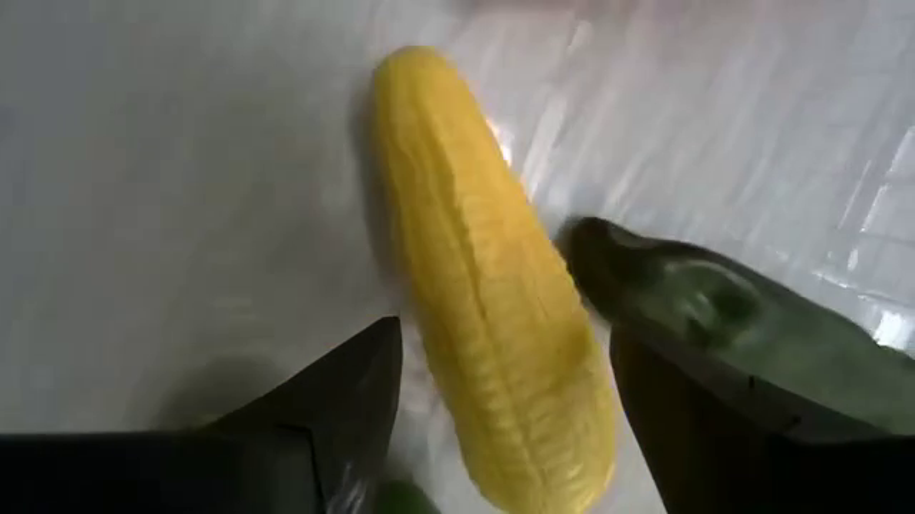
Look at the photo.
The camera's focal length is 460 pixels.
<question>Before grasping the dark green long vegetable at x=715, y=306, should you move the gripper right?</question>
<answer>yes</answer>
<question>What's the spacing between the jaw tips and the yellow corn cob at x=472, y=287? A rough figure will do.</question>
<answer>About 2 cm straight-line.</answer>
